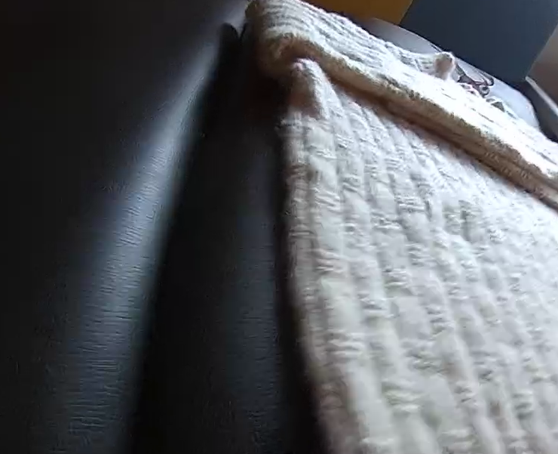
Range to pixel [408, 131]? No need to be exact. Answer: approximately 31 centimetres
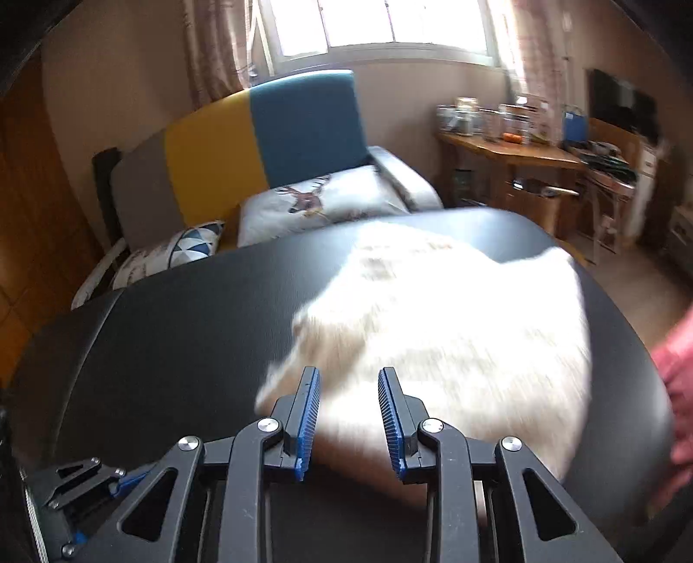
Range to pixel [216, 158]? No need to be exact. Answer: approximately 79 centimetres
